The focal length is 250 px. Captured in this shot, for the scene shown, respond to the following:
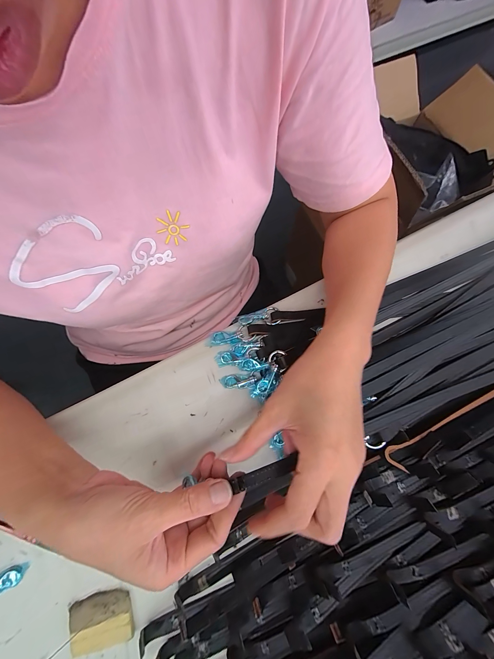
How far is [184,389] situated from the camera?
287mm

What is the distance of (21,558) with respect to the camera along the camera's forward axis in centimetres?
24.4

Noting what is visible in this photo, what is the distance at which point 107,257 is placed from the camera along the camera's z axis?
217 mm

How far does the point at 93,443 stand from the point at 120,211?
0.231 meters

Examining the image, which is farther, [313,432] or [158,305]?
[158,305]

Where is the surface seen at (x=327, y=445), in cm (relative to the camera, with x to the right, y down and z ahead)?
(5.1, 7.4, 16.1)

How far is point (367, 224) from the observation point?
0.912 ft

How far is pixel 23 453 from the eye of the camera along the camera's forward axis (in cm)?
21.5

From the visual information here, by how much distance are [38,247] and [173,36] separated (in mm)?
163

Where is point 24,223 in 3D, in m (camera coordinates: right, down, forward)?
(-0.156, -0.074, 0.177)

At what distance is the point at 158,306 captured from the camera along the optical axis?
302 mm

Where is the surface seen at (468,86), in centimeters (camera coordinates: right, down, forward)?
(48.6, -53.1, 55.2)

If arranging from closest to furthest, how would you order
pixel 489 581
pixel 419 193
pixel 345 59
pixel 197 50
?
pixel 197 50 < pixel 345 59 < pixel 489 581 < pixel 419 193

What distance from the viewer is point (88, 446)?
0.863ft

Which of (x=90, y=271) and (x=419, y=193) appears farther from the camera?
(x=419, y=193)

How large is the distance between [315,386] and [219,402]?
13.5cm

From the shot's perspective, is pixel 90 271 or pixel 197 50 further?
pixel 90 271

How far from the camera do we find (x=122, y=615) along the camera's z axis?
23.2 centimetres

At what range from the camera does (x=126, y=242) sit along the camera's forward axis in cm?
21.8

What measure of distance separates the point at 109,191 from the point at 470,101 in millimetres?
808

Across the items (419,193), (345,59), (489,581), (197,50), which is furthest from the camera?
(419,193)

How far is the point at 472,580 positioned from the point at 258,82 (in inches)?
17.57

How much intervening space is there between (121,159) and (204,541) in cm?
28.4
